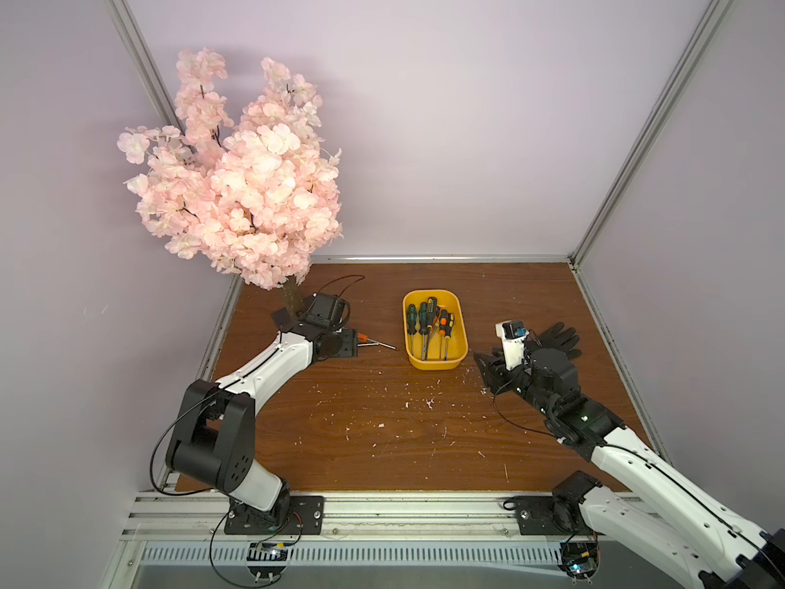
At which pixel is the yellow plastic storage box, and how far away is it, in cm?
(453, 353), 99.5 cm
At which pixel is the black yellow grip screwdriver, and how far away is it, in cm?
(450, 317), 104.1 cm
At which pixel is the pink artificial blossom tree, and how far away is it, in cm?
(252, 195), 59.1 cm
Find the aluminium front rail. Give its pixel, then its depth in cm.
(377, 518), 76.2 cm
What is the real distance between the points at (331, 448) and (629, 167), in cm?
106.4
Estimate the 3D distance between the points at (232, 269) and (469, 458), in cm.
66.9
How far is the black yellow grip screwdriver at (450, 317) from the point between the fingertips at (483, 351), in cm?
26.2
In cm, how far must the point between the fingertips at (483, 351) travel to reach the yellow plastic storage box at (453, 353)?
21.5
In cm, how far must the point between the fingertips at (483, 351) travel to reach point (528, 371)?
12.9
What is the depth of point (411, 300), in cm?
105.3
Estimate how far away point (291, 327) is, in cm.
66.1
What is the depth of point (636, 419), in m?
0.89
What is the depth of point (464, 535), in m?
0.73
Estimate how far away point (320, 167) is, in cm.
60.2
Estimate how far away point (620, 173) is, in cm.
99.0
